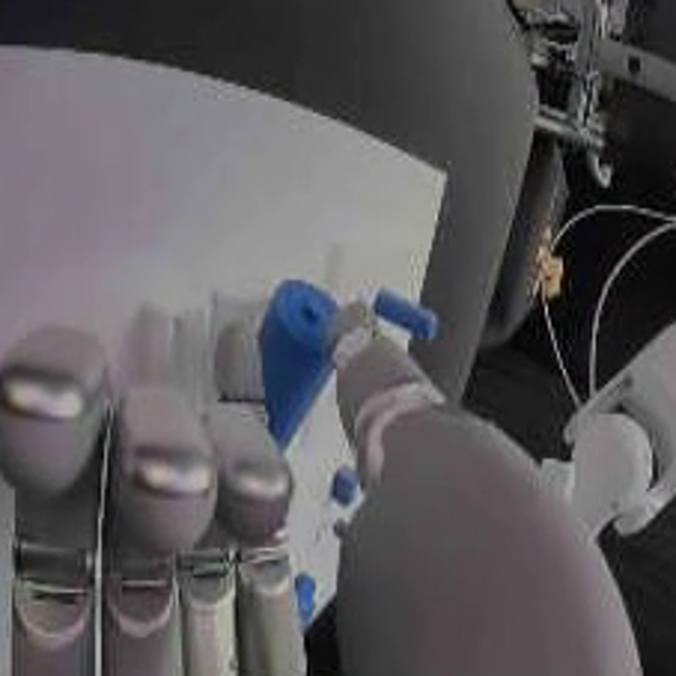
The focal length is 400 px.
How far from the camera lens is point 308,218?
7.67 inches

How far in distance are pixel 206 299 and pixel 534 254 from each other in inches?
59.89

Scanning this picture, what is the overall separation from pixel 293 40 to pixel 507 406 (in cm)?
211.1

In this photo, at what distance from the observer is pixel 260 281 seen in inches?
7.03

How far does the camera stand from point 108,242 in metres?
0.113

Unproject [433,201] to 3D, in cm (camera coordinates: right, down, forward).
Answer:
(7.8, -9.1, 32.5)

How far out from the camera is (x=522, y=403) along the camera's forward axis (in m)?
2.116

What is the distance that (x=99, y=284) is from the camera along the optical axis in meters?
0.113

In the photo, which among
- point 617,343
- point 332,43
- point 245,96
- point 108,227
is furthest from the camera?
point 617,343

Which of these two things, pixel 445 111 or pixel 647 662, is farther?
pixel 647 662

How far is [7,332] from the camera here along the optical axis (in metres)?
0.090

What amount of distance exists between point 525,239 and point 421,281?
123.6 cm

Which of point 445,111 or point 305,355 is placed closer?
point 305,355

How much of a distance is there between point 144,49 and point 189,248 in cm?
5.8

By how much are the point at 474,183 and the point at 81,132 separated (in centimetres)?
40.5

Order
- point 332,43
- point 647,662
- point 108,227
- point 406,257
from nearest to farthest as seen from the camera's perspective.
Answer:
point 108,227 → point 332,43 → point 406,257 → point 647,662

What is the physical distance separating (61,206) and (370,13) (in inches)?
6.88

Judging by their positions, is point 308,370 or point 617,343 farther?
point 617,343

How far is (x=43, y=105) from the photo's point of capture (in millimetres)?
85

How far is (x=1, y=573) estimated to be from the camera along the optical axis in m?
0.096

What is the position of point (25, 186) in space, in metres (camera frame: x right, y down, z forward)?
(-0.081, -0.038, 0.086)

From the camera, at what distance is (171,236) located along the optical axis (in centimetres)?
13.3

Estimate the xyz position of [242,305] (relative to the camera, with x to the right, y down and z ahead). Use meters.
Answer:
(-0.041, -0.012, 0.173)
